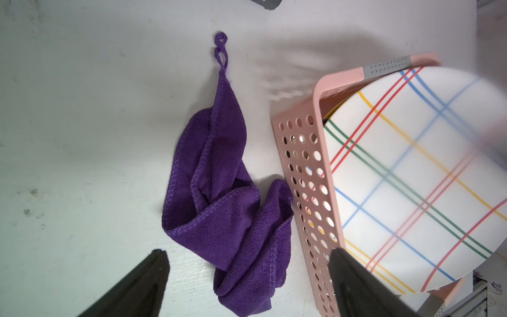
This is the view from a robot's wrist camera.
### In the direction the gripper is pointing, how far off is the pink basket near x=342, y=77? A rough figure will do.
roughly 100 mm

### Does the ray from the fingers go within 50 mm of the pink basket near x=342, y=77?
nope

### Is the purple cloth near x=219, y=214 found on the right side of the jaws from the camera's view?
nope

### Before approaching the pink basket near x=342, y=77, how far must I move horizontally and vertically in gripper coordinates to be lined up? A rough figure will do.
78 mm right, 76 mm up

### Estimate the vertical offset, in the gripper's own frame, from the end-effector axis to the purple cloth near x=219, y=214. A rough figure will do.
31 mm down

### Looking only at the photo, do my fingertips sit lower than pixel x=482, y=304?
nope

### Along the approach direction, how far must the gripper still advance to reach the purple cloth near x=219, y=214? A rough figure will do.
roughly 62 mm

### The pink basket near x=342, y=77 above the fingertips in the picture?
yep

